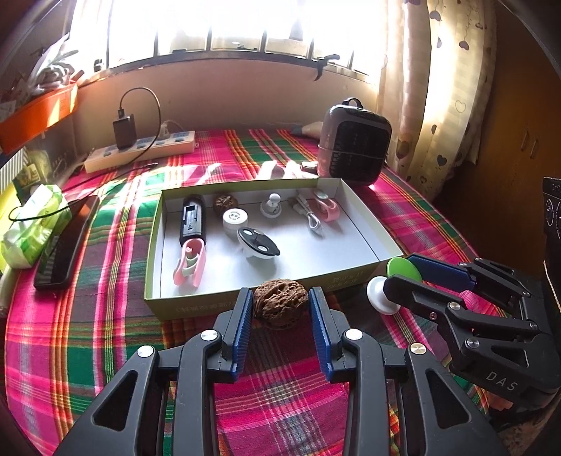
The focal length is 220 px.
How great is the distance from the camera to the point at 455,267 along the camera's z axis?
0.12 m

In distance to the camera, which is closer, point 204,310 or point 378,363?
point 378,363

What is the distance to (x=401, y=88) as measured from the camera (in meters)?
0.39

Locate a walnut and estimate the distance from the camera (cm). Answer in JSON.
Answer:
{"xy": [279, 302], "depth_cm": 10.4}

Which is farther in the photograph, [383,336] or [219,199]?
[219,199]

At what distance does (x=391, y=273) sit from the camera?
0.13m

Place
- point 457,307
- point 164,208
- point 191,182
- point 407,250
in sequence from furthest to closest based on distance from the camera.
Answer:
point 191,182
point 407,250
point 164,208
point 457,307

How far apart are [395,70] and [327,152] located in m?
0.39

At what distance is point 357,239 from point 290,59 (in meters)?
0.51

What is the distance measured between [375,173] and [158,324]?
0.37 metres

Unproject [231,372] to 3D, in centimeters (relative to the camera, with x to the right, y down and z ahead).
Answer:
(-1.7, 4.7, 6.4)

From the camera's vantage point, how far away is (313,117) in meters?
0.57

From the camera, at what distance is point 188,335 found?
150 mm

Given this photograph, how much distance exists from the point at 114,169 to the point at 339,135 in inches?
16.25

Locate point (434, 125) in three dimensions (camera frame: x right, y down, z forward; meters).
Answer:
(0.592, -0.434, 0.588)

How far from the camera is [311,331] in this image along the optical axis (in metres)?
0.17

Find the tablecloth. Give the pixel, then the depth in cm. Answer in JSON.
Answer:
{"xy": [105, 315], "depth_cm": 14.2}

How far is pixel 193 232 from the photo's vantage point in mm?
201

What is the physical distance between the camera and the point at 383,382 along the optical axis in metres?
0.05
